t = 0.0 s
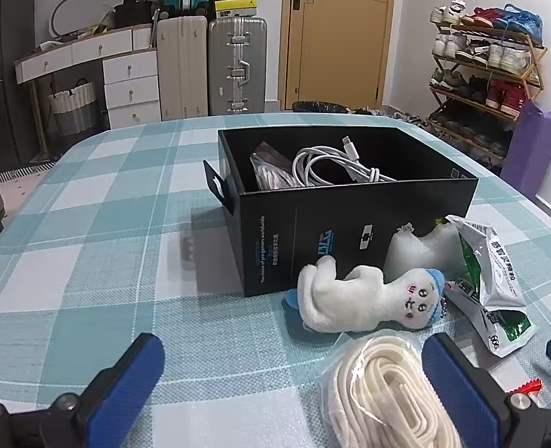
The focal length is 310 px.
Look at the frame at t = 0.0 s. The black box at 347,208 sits 6.9 in from the camera.
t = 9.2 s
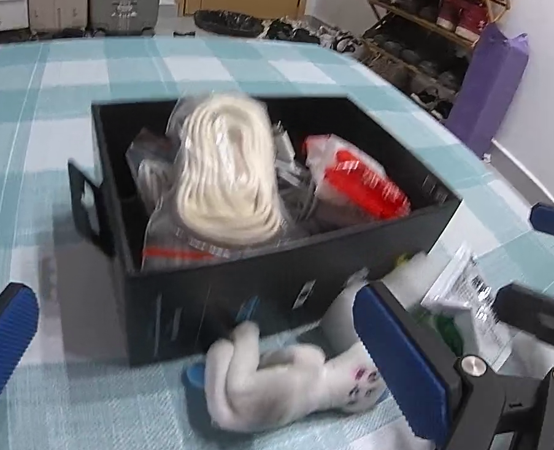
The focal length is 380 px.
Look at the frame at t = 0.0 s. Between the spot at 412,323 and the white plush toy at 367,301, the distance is 1.5 in.
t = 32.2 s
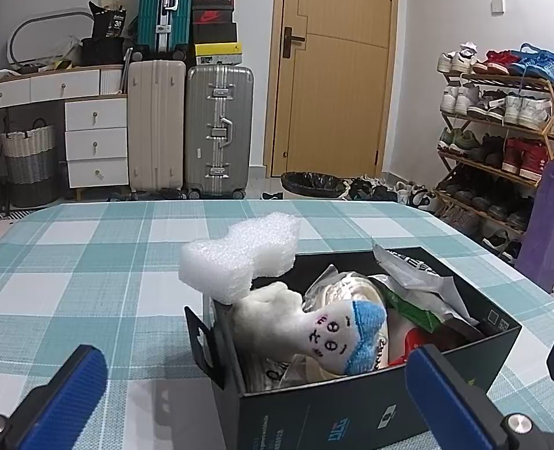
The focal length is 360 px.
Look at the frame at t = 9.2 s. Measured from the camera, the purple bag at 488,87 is 45.8 in away.
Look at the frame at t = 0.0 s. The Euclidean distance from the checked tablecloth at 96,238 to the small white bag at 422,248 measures 10.3 in.
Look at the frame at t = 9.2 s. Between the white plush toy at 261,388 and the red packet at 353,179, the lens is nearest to the white plush toy.
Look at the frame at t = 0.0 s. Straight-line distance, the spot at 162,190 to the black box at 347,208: 8.5 in.
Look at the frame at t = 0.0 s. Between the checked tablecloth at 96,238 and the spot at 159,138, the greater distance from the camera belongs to the spot at 159,138.
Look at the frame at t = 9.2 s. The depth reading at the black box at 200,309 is 5.5 in.
